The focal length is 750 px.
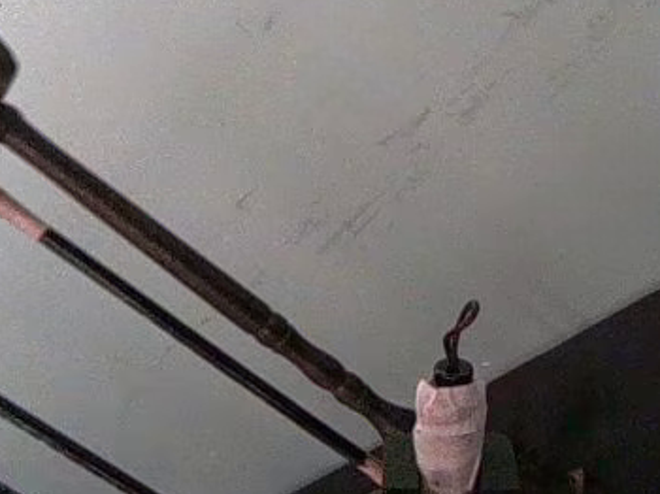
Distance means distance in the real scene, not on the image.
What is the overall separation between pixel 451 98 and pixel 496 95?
0.025 meters

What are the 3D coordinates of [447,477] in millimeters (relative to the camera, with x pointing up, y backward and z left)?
(-45, -143, -23)

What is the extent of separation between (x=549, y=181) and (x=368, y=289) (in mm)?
153

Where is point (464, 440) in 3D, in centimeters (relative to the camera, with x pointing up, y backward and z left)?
(-3.7, -14.0, -2.6)

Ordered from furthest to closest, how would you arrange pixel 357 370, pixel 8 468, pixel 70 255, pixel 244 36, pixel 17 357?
pixel 8 468
pixel 17 357
pixel 357 370
pixel 244 36
pixel 70 255

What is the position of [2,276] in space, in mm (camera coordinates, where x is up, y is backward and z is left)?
(-22, -613, 254)

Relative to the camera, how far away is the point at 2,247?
59.0 cm

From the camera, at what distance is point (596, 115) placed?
38.8cm

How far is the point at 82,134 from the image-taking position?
0.491 m

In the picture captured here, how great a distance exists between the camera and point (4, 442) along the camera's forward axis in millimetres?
784

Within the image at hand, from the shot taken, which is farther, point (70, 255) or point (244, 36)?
point (244, 36)

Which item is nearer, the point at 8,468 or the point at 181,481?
the point at 181,481

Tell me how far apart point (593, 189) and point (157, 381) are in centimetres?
40.7

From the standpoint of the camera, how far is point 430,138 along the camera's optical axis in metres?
0.426

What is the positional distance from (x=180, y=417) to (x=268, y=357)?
0.447 feet

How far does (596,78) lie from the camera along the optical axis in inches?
14.75

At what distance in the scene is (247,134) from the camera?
1.503 ft

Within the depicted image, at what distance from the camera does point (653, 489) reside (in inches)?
13.85

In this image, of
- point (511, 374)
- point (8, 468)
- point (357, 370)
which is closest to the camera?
point (511, 374)

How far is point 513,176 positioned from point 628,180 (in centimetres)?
6.6

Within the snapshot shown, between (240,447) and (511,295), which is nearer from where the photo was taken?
(511,295)

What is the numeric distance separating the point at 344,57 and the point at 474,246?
14.7 cm

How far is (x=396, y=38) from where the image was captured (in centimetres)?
39.1
